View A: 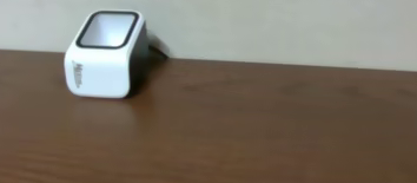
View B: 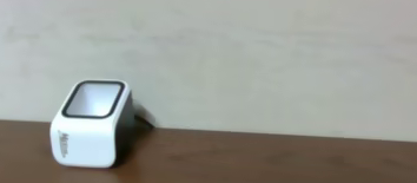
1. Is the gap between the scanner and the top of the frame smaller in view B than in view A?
no
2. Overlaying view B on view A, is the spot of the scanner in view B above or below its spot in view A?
below
